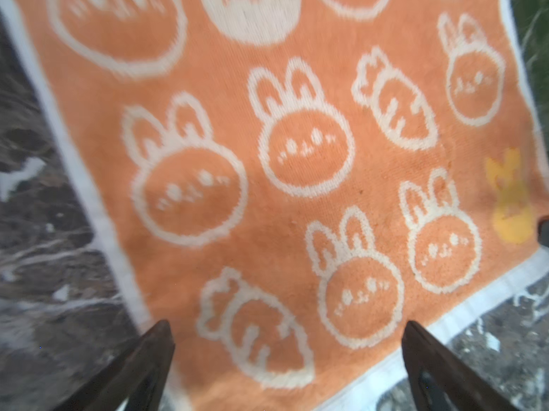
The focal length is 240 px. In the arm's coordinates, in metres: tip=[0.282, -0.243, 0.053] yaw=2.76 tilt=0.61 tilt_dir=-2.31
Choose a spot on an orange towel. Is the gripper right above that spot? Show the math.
Orange towel: at (299, 138)
Going straight down, the gripper lands at: (270, 313)
Offset right in the image ≈ 0.013 m
Offset up in the image ≈ 0.082 m
Image right, in the arm's axes = (cos(yaw), sin(yaw)) = (cos(2.76), sin(2.76)) = (-0.928, 0.372)
Image up, in the arm's axes = (-sin(yaw), cos(yaw)) = (-0.372, -0.928)
Move = offset right × image right + offset up × image up = 0.013 × (-0.928, 0.372) + 0.082 × (-0.372, -0.928) = (-0.043, -0.071) m
Goal = tip + move = (0.282, -0.243) + (-0.043, -0.071) = (0.239, -0.314) m
Distance to move = √((-0.043)² + (-0.071)²) = 0.083 m
Lined up (within 0.02 m)? 0.083 ≥ 0.02, so no
